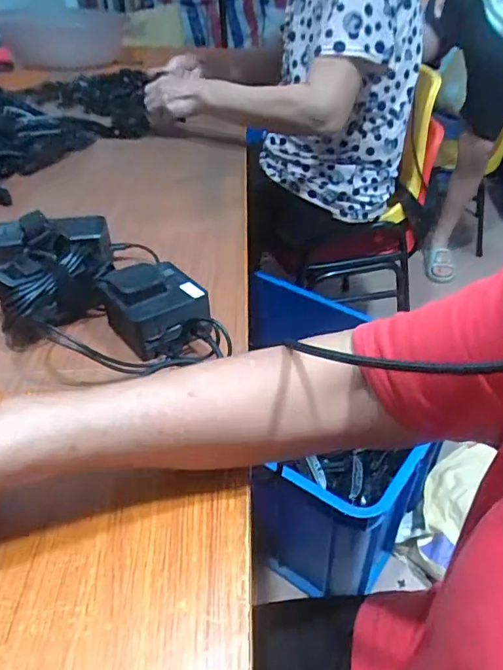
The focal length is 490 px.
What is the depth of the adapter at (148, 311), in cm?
44.5
